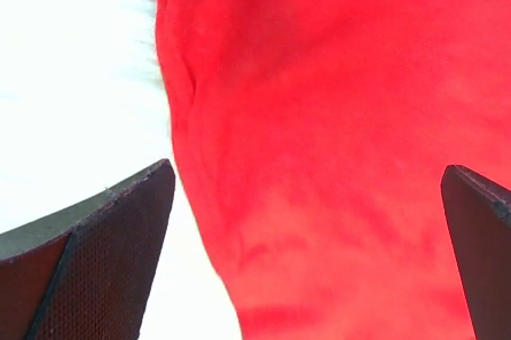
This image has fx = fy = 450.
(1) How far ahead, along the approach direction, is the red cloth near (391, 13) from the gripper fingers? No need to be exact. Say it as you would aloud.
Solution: eighty-three millimetres
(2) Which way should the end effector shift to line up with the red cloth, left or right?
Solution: right
